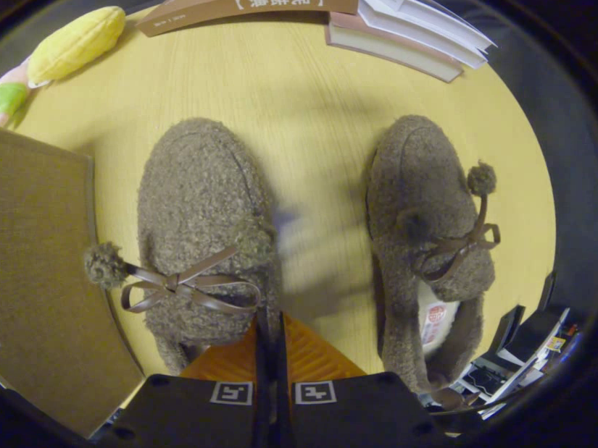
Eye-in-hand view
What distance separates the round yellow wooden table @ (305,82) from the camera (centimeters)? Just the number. 18.2
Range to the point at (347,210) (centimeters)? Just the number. 18.0
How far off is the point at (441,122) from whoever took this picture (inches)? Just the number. 7.8
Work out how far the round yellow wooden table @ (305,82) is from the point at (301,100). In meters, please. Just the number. 0.028
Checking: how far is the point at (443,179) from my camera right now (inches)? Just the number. 4.9
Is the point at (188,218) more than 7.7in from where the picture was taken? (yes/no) No.
